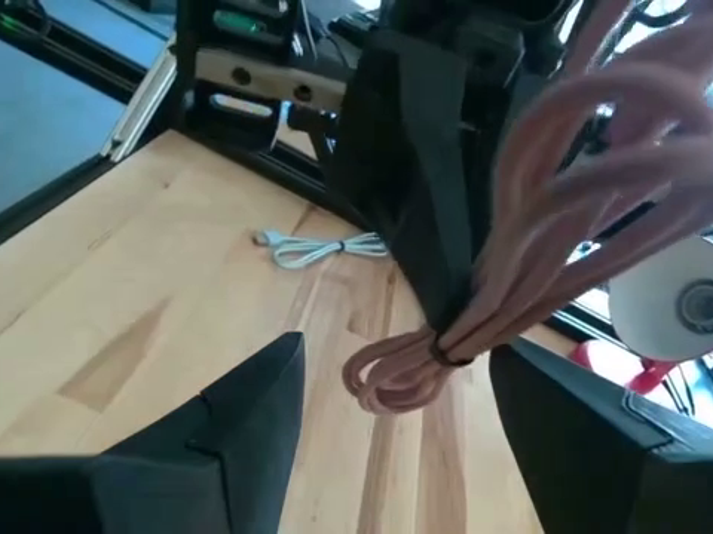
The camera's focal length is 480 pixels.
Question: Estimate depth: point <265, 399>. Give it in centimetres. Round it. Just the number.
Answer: 7

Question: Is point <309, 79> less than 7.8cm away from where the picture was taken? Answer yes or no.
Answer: no

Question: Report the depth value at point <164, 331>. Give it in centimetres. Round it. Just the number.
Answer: 37

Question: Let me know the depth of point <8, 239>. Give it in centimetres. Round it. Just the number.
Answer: 36

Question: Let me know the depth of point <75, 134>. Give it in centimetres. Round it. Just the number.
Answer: 182

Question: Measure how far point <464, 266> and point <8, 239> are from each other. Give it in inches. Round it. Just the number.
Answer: 15

